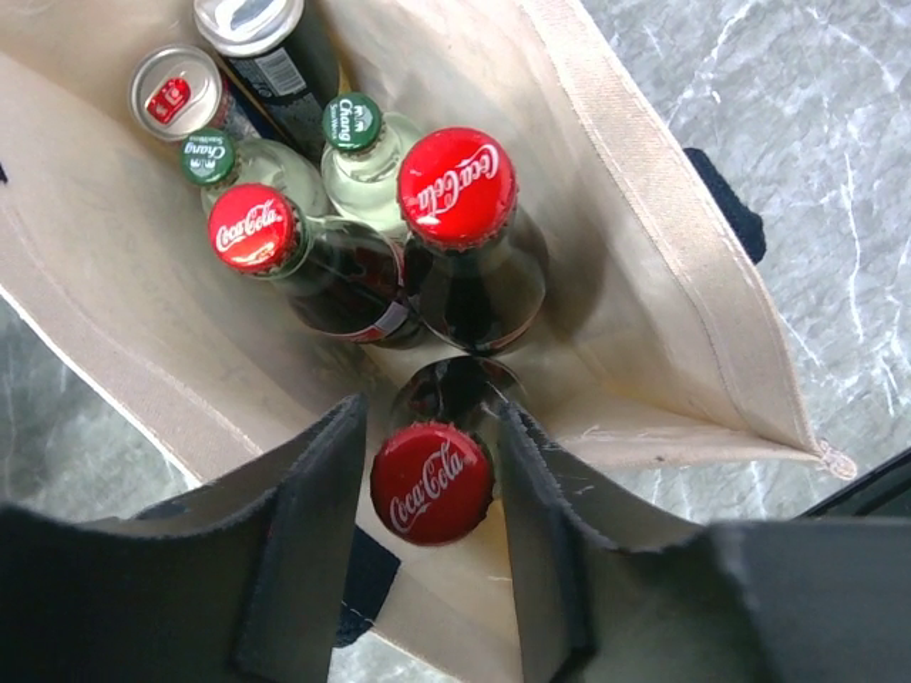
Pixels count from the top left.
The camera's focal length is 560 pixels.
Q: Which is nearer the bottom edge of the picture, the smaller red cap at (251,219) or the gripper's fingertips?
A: the gripper's fingertips
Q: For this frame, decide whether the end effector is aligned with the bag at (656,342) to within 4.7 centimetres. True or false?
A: false
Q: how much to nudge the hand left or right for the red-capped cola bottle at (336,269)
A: left by 4.1 centimetres
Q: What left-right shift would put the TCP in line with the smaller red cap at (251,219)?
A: left by 5.5 centimetres
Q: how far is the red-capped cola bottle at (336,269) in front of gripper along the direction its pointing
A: 7.9 centimetres
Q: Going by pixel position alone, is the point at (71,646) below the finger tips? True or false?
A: true
